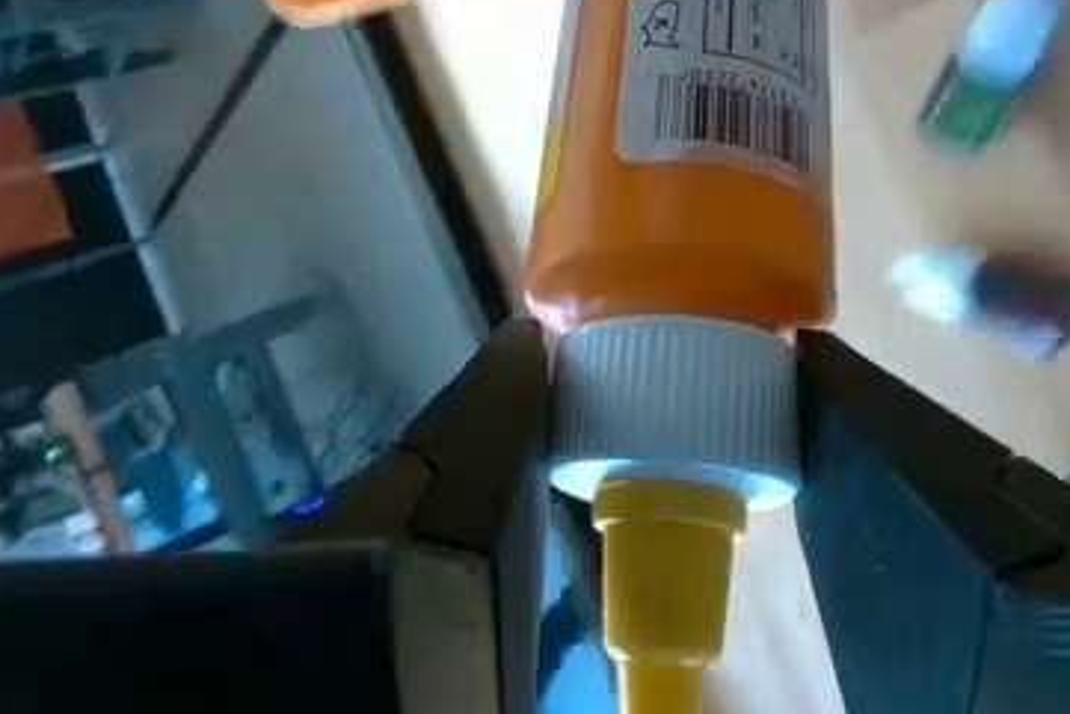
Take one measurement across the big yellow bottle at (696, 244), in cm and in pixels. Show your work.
Actual span ≈ 3.2 cm
Edges: (532, 244), (831, 244)
Span in pixels = 831 - 532 = 299 px
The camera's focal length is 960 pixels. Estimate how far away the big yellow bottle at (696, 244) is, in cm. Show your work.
Distance from the camera = focal length · actual span / span in pixels = 960 · 3.2 / 299 = 10.3 cm
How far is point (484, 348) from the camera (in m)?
0.098
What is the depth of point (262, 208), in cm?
330.7
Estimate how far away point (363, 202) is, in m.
2.630
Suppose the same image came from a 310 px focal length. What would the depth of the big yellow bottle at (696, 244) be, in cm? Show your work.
Distance from the camera = focal length · actual span / span in pixels = 310 · 3.2 / 299 = 3.3 cm
